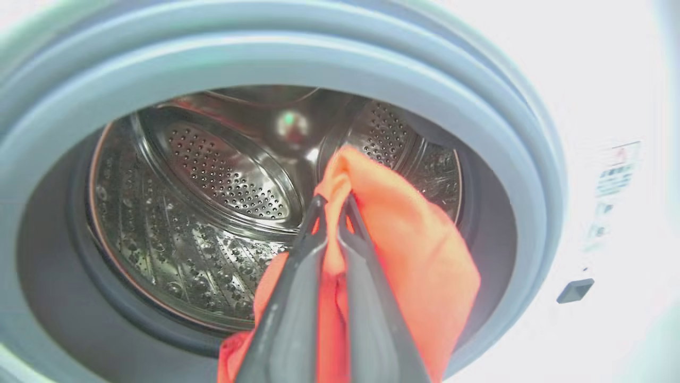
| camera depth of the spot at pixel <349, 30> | 0.089 m |
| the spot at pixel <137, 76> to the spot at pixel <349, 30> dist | 0.075 m |
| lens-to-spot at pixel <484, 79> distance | 0.100 m |
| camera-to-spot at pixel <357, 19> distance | 0.087 m |
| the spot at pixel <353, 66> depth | 0.092 m |
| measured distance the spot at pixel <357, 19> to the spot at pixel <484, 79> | 0.054 m |
